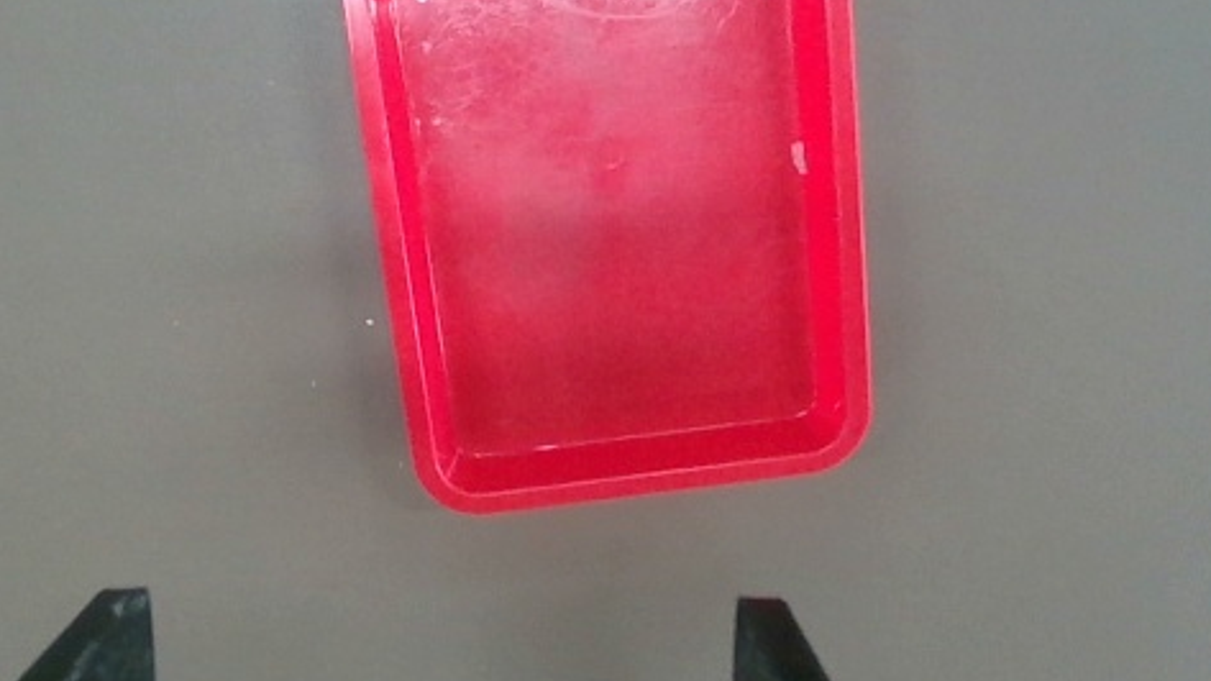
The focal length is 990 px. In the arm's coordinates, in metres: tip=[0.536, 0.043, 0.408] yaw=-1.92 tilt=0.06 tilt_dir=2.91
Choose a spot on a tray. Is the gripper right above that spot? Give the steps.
Tray: pixel (605, 80)
Where the gripper would land: (487, 237)
Error right in the image: about 0.067 m
Error up in the image: about 0.087 m
Image right, in the arm's axes = (cos(yaw), sin(yaw)) = (cos(-1.92), sin(-1.92)) = (-0.342, -0.940)
Image up, in the arm's axes = (-sin(yaw), cos(yaw)) = (0.940, -0.342)
Move = error right * image right + error up * image up = 0.067 * (-0.342, -0.940) + 0.087 * (0.940, -0.342) = (0.059, -0.093) m
Target = tip + move = (0.536, 0.043) + (0.059, -0.093) = (0.595, -0.050) m
Length of the move = sqrt(0.059^2 + (-0.093)^2) = 0.110 m
Lined up (within 0.02 m)? 0.110 >= 0.02, so no
